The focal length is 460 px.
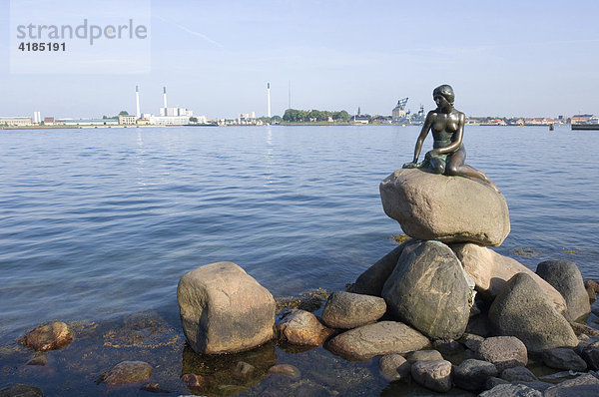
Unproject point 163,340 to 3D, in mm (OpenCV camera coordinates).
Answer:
(-2485, 2594, 8391)

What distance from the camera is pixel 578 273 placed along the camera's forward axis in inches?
382

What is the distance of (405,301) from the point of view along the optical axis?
8.12 meters

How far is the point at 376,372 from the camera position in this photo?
23.5 feet

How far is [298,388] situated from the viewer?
684cm

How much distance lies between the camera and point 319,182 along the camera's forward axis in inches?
1192

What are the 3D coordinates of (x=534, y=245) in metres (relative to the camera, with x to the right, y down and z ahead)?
(7.38, 1.49, 14.44)

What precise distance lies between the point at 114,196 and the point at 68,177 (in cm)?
1062

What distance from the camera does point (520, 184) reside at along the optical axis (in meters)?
28.5

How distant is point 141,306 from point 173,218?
9424 mm

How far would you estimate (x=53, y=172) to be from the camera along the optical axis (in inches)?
1435

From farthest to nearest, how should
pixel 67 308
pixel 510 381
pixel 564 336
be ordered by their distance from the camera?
pixel 67 308, pixel 564 336, pixel 510 381

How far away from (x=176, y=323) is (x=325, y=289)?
351 centimetres

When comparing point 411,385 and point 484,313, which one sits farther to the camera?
point 484,313

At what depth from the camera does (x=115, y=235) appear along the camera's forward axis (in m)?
16.3

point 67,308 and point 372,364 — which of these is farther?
point 67,308

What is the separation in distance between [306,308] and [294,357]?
2.10 meters

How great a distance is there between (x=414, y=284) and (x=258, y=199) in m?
16.2

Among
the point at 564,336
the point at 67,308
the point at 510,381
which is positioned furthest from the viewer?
the point at 67,308

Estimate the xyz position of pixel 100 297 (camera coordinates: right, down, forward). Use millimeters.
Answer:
(-4596, 2292, 10617)

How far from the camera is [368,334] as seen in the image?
7.85 metres

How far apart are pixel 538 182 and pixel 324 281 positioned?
2326cm

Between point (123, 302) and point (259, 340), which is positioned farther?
point (123, 302)
